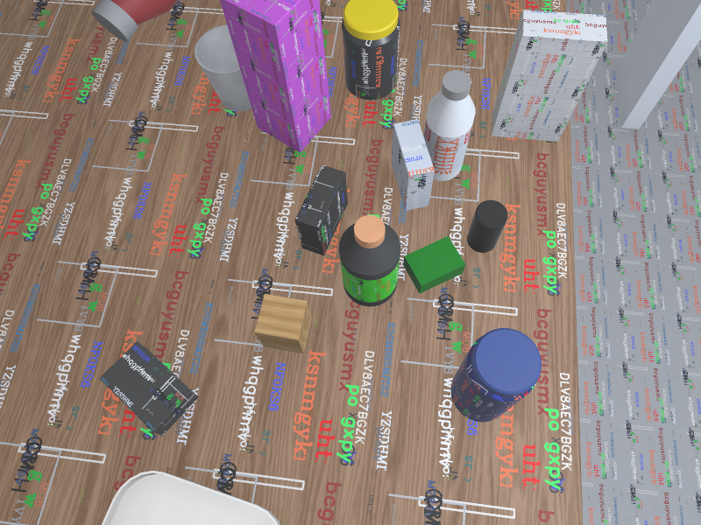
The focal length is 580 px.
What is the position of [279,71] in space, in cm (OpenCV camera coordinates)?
(-7.7, -20.7, 62.5)

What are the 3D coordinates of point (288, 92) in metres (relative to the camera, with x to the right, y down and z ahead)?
(-0.069, -0.191, 0.650)

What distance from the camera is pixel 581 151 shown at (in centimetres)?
178.2

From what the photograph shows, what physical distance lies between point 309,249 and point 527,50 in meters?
0.328

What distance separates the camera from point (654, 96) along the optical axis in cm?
166.8

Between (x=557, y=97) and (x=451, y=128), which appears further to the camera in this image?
(x=557, y=97)

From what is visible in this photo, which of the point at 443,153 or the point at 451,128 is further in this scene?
the point at 443,153

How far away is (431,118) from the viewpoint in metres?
0.641

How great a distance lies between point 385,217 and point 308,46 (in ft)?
0.713

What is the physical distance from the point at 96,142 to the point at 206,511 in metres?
0.496

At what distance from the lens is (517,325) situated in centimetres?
65.3

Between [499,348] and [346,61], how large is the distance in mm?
433

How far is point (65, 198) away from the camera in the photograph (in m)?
0.742

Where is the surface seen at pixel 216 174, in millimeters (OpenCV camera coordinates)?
(-173, -114, 749)

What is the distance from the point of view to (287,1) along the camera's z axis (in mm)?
573

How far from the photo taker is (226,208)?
728mm

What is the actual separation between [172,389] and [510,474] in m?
0.360

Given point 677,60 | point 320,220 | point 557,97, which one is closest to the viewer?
point 320,220

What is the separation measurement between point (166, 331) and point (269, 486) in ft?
0.689

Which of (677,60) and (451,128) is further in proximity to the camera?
(677,60)

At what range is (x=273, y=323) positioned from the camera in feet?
1.987

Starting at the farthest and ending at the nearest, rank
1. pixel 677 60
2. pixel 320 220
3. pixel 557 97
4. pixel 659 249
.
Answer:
pixel 659 249 > pixel 677 60 > pixel 557 97 > pixel 320 220

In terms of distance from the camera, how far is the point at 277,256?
0.698 meters
